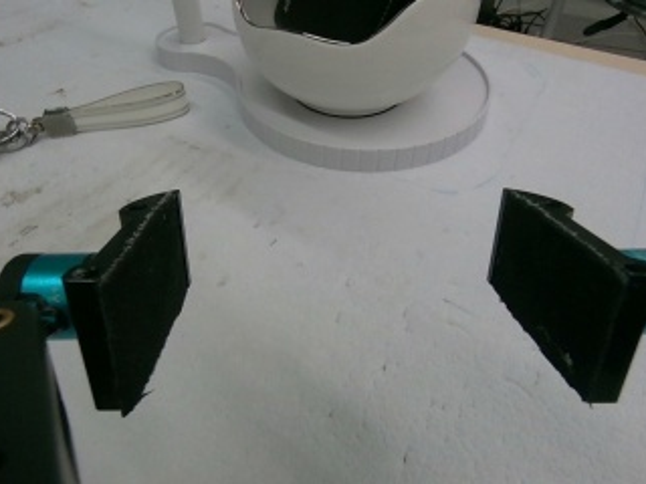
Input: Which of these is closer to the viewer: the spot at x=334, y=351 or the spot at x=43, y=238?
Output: the spot at x=334, y=351
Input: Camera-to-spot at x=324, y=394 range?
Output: approx. 16.2 cm
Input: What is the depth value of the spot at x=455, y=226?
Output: approx. 22.1 cm
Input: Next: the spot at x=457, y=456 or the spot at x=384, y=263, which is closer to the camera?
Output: the spot at x=457, y=456
